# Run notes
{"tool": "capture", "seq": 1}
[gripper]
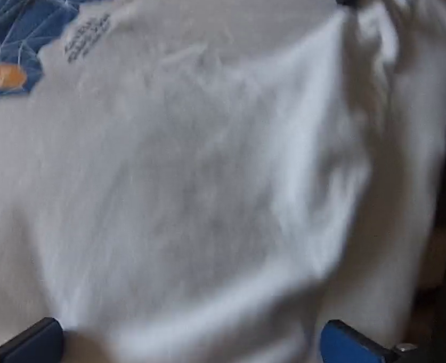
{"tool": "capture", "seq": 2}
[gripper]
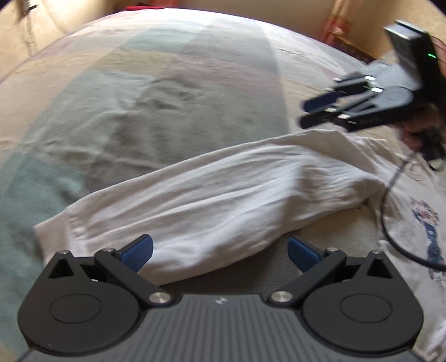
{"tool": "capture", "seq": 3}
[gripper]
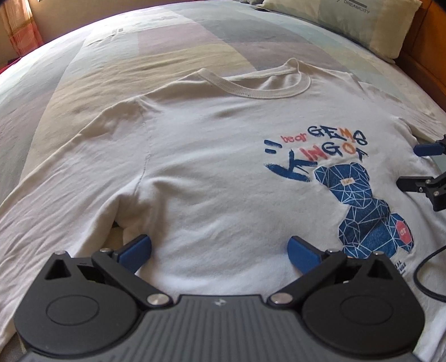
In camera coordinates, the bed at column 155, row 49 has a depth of thirty-four centimetres.
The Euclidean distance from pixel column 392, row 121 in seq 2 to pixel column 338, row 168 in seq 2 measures thirteen centimetres.
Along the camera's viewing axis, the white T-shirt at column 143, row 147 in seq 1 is sixteen centimetres out.
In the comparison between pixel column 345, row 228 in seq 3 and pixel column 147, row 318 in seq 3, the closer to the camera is pixel column 147, row 318 in seq 3.
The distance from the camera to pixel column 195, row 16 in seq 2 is seventy-five centimetres.
